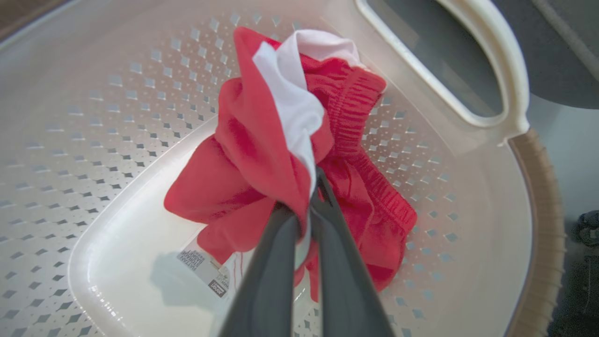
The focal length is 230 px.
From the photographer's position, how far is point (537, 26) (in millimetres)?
194

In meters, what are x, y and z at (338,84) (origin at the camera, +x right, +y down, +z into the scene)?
(0.021, -0.042, 0.126)

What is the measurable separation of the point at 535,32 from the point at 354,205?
24.3cm

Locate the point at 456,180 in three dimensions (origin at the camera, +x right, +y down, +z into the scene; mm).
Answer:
(96, 12, 139)

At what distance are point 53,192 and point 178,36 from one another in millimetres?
119

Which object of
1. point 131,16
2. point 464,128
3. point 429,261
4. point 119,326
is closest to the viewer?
point 131,16

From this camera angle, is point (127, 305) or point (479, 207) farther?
point (127, 305)

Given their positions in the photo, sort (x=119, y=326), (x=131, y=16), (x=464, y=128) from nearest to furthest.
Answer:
(x=131, y=16), (x=464, y=128), (x=119, y=326)

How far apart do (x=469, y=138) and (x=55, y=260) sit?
0.29 meters

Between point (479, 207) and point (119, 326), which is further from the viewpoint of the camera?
point (119, 326)

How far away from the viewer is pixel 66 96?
101mm

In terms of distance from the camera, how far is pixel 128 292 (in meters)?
0.19

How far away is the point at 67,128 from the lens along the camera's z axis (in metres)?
0.11

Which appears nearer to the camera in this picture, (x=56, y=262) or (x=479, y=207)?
(x=479, y=207)

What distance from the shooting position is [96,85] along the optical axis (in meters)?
0.11

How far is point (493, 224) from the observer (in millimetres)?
122

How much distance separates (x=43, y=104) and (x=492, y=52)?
19.4 centimetres

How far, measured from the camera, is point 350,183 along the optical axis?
142 mm

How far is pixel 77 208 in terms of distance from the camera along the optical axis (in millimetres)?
155

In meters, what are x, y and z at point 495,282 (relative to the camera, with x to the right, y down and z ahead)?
(0.099, 0.061, 0.111)

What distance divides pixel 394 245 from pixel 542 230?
0.256 feet

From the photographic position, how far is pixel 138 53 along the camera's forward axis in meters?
0.11
